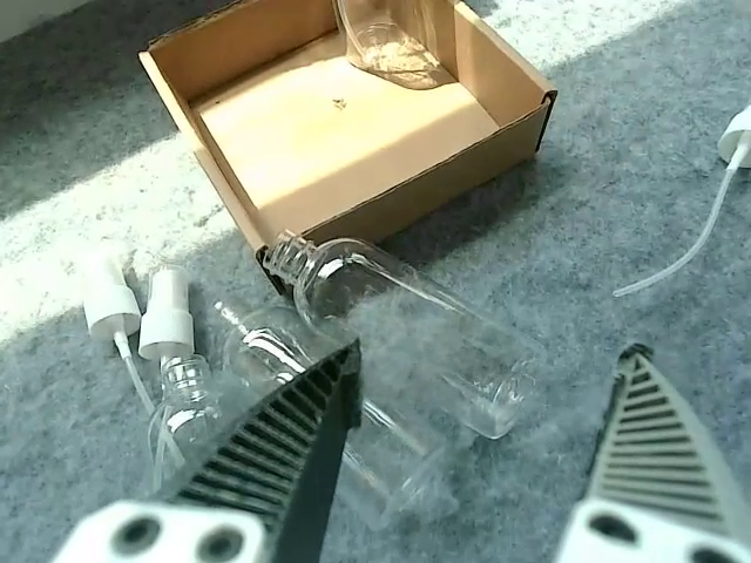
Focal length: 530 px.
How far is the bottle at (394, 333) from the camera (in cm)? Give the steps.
Actual span ≈ 12.1 cm
Edge pixels: (265, 256), (520, 408)
Span in pixels = √((520 - 265)² + (408 - 256)²) = 297 px
Depth = focal length · actual span / span in pixels = 530 · 12.1 / 297 = 21.6 cm
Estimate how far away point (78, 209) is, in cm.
28.8
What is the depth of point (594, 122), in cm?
27.8
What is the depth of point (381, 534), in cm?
20.2
